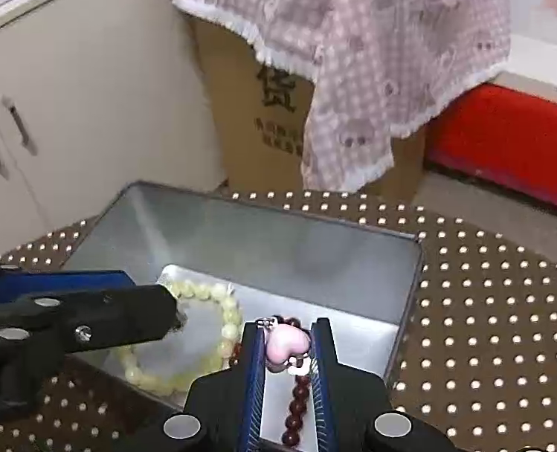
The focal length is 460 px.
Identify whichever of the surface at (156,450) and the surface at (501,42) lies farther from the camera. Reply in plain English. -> The surface at (501,42).
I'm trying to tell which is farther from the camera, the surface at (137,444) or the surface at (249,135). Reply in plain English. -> The surface at (249,135) is further away.
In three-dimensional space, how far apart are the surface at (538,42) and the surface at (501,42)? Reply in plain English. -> Close to 9.2 inches.
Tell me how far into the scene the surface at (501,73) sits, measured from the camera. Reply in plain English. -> It's 40.3 inches away.
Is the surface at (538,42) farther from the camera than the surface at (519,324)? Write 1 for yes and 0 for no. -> 1
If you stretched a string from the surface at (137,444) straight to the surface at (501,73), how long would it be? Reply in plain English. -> It's about 47.1 inches.
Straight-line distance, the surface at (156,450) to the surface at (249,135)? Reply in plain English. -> Around 42.2 inches, point to point.
